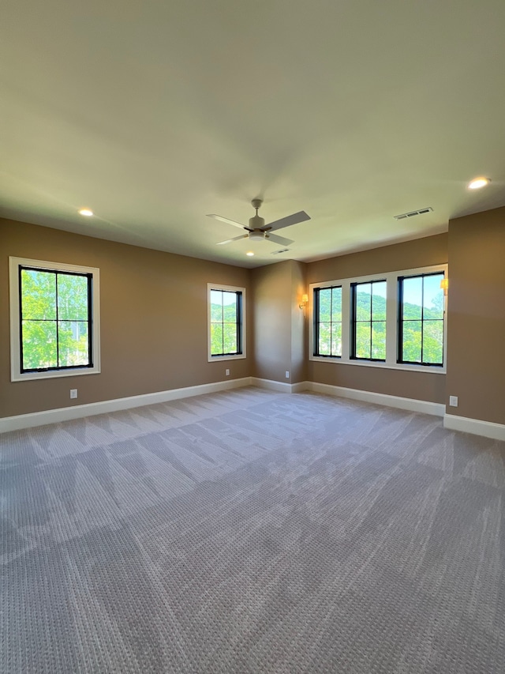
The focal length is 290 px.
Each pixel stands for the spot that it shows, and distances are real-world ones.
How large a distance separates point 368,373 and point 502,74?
4.40 m

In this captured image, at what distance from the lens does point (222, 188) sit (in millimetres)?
2965

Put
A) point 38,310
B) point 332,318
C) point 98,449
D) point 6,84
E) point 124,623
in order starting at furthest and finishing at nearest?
point 332,318
point 38,310
point 98,449
point 6,84
point 124,623

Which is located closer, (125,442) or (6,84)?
(6,84)

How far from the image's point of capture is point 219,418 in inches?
176

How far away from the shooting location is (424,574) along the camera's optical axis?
5.55 feet

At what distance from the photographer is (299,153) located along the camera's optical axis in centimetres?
238

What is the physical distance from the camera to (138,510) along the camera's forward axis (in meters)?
2.27

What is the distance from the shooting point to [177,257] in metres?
5.66

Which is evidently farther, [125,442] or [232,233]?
[232,233]

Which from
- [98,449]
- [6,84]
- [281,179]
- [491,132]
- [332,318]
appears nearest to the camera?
[6,84]

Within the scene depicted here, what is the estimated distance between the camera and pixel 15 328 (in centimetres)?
394

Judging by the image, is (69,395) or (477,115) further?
(69,395)

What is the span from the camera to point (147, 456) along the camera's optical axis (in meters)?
3.19

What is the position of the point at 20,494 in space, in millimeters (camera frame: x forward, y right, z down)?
(2467, -1997, 1354)

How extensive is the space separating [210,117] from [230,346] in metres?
5.07

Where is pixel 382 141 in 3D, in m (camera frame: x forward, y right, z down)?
(2.25, 1.02, -1.54)

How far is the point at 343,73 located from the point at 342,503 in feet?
9.78

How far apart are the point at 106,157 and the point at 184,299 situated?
340 cm

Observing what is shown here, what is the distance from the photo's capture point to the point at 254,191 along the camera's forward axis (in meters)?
3.04

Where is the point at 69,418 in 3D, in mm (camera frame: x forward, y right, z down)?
(4391, -2815, 1247)

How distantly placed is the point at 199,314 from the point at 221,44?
4.74m

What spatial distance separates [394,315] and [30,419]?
234 inches
